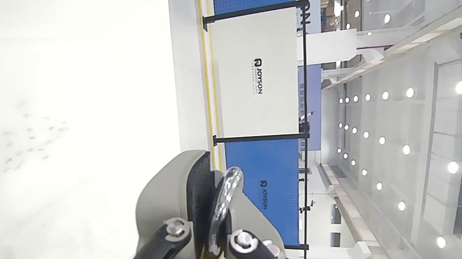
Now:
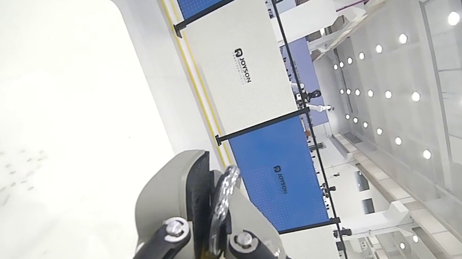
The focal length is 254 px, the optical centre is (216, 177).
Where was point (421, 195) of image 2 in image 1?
[386, 242]
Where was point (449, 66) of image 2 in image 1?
[445, 130]
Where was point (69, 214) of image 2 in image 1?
[75, 190]
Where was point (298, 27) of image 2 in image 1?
[317, 53]
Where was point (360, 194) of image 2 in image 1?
[331, 226]
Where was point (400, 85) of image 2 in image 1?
[395, 135]
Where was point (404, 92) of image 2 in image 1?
[397, 142]
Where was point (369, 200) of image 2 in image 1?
[338, 234]
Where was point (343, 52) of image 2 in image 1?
[352, 88]
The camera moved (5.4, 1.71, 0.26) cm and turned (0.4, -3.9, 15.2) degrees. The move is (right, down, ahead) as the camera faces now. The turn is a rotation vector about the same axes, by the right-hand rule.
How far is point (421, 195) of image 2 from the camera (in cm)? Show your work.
In image 1: (386, 242)
Lens distortion: too large to triangulate
Depth ≈ 807.0 cm
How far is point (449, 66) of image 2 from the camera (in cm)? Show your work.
In image 1: (445, 130)
Lens distortion: too large to triangulate
Depth ≈ 618.2 cm
